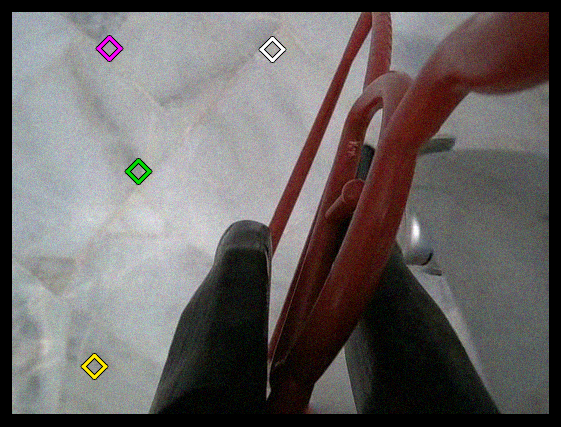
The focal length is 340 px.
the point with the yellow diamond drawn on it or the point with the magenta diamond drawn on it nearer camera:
The point with the magenta diamond drawn on it.
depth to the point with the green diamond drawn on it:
63.2 centimetres.
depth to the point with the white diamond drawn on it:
56.5 centimetres.
